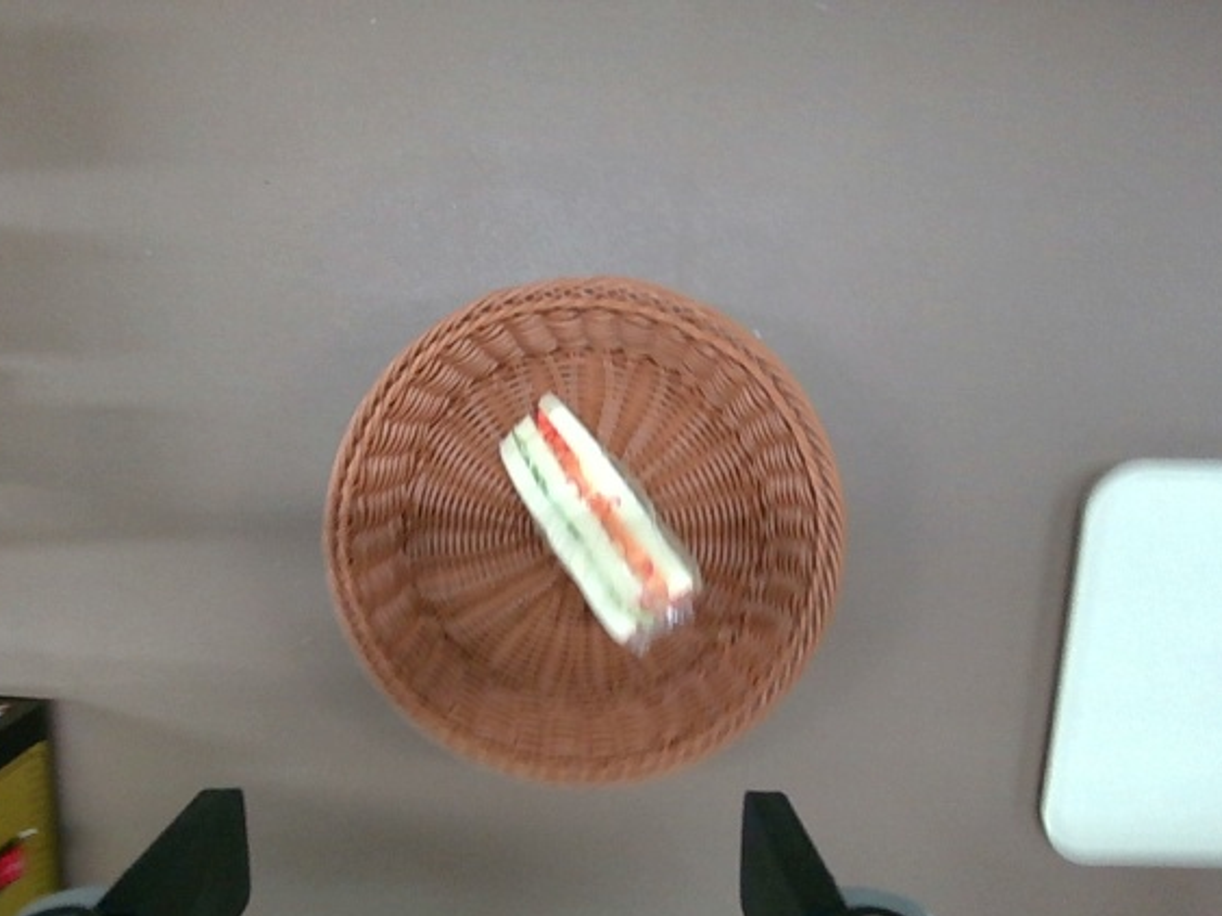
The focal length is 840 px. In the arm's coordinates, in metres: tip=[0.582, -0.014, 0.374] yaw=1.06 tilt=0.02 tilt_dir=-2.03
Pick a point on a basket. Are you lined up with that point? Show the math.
Basket: pixel (463, 613)
Where the gripper would land: (547, 541)
Error right in the image ≈ -0.056 m
Error up in the image ≈ -0.059 m
Image right, in the arm's axes = (cos(yaw), sin(yaw)) = (cos(1.06), sin(1.06)) = (0.489, 0.872)
Image up, in the arm's axes = (-sin(yaw), cos(yaw)) = (-0.872, 0.489)
Move = error right × image right + error up × image up = -0.056 × (0.489, 0.872) + (-0.059) × (-0.872, 0.489) = (0.024, -0.078) m
New position = tip + move = (0.582, -0.014) + (0.024, -0.078) = (0.606, -0.092) m
Distance to move = √(0.024² + (-0.078)²) = 0.082 m
Lined up (within 0.02 m)? 0.082 ≥ 0.02, so no
